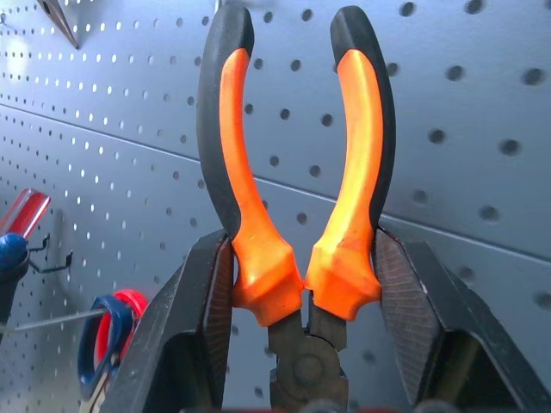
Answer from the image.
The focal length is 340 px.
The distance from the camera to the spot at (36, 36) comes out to 346 mm.
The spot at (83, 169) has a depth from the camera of 296 mm.
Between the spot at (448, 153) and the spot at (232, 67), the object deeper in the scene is the spot at (448, 153).
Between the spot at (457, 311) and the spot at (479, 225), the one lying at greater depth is the spot at (479, 225).
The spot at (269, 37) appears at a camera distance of 181 mm.
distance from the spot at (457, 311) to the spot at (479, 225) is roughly 85 mm
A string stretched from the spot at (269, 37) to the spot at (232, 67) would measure 111 mm.
